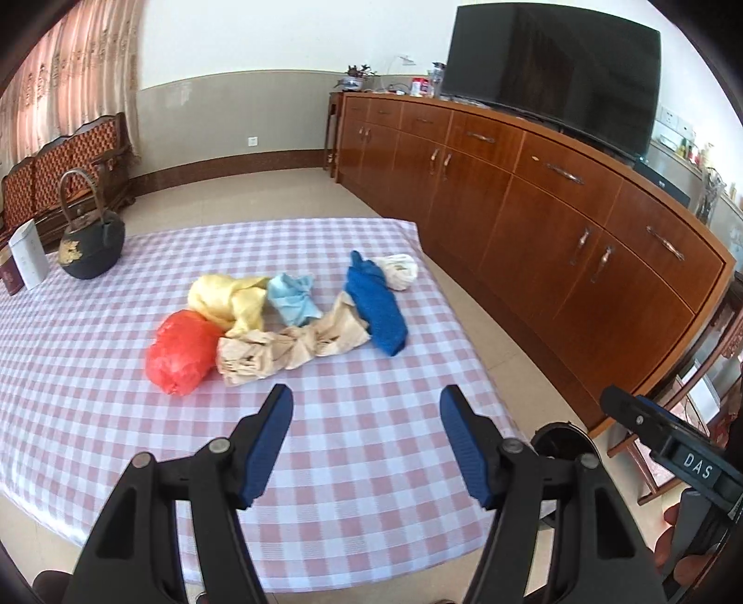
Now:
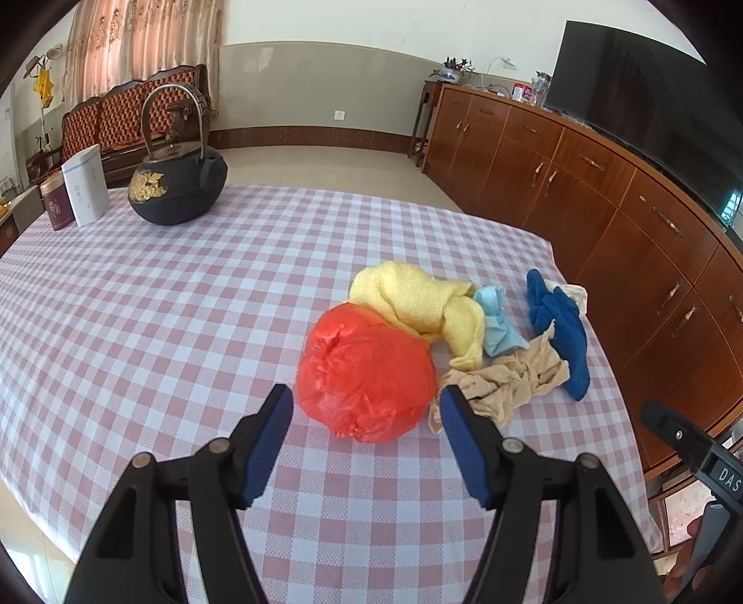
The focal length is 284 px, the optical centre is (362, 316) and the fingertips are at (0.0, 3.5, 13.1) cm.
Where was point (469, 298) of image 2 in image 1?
[256, 288]
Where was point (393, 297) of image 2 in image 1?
[205, 299]
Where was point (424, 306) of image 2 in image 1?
[219, 301]
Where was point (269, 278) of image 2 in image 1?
[149, 304]
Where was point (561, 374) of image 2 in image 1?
[349, 334]
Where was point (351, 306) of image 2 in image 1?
[185, 312]
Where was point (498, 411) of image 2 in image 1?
[256, 365]
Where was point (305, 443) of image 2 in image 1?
[157, 403]
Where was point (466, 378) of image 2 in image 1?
[231, 343]
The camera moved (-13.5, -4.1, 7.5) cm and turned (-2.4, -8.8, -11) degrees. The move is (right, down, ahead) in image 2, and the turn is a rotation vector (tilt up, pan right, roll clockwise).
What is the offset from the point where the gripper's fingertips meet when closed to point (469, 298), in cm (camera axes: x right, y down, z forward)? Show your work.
Same point in image 1: (256, 288)
Lens distortion: too large to triangulate
Depth by eye ~ 20.2 cm
Right of the camera ~ 8.0 cm
Down from the camera ~ -1.3 cm
Offset = (right, down, depth) - fingertips = (8.0, -1.3, 20.2) - (0.0, 3.5, 13.1) = (8.0, -4.8, 7.1) cm
Would closing now pinch that exact spot? no
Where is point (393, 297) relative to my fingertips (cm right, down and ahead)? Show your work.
Same point in image 1: (205, 299)
Lens distortion: too large to triangulate
Depth by eye ~ 19.9 cm
Right of the camera = (x - centre x) * depth / focal length = (393 - 362) * 19.9 / 284 = 2.2 cm
Down from the camera = (y - centre y) * depth / focal length = (297 - 316) * 19.9 / 284 = -1.3 cm
Offset = (right, down, depth) - fingertips = (2.2, -1.3, 19.9) - (0.0, 3.5, 13.1) = (2.2, -4.8, 6.8) cm
Would closing now pinch that exact spot? no
